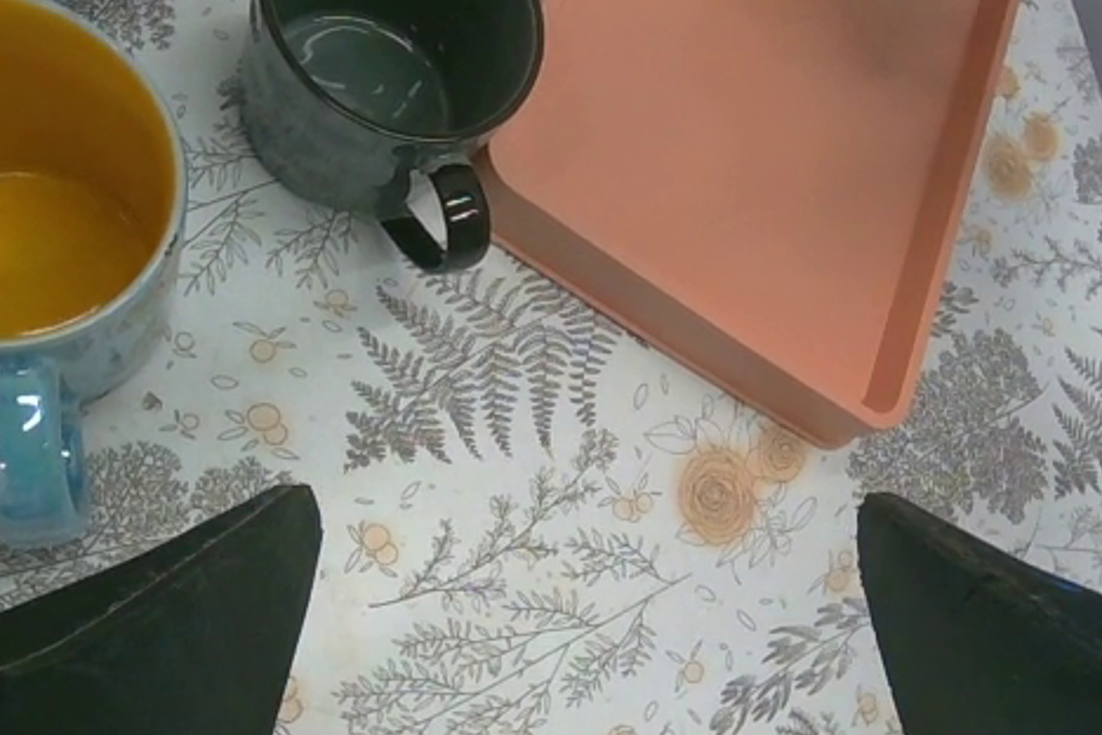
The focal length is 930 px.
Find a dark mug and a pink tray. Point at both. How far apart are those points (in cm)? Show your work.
Dark mug: at (394, 48), depth ≈ 36.1 cm
Pink tray: at (735, 161), depth ≈ 42.4 cm
Offset across the image ≈ 14.6 cm
Depth offset = 42.4 - 36.1 = 6.3 cm
Straight-line distance = sqrt(offset across the image^2 + depth offset^2) = sqrt(14.6^2 + 6.3^2) = 15.9 cm
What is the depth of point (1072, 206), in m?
0.553
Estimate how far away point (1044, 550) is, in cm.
50.4
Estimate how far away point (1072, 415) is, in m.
0.529
